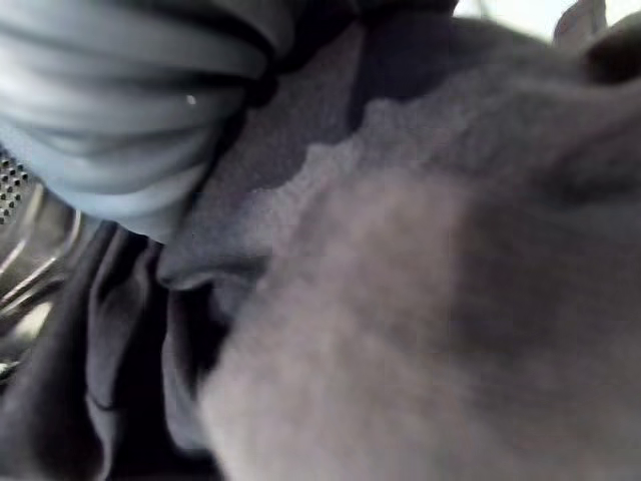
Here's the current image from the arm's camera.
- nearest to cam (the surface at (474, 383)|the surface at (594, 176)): The surface at (474, 383)
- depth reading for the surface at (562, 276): 4 centimeters
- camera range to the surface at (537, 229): 5 centimeters
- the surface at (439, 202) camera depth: 5 centimeters
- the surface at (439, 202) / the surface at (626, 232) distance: 2 centimeters
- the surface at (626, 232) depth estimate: 3 centimeters
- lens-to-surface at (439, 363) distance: 3 centimeters
